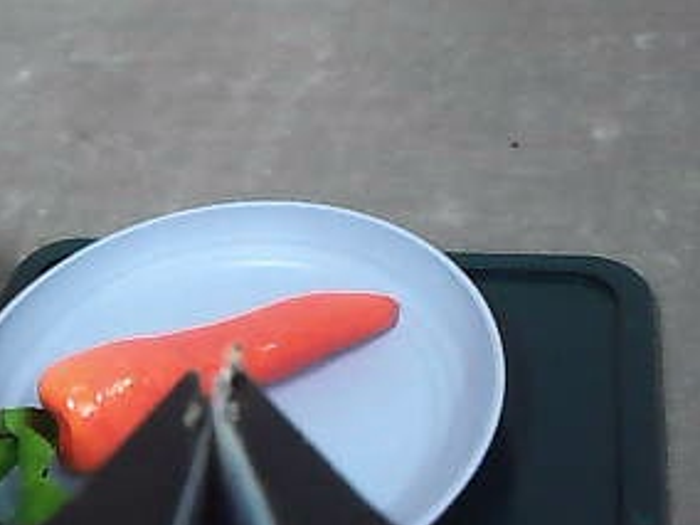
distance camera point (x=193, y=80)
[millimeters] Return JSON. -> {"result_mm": 604}
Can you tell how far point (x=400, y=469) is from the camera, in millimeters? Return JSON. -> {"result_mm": 382}
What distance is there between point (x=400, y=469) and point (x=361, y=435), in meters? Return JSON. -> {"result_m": 0.021}
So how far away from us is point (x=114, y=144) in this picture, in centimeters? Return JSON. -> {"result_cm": 56.3}
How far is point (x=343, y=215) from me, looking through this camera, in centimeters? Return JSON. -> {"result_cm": 45.1}
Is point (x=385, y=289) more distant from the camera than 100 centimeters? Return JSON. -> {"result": false}
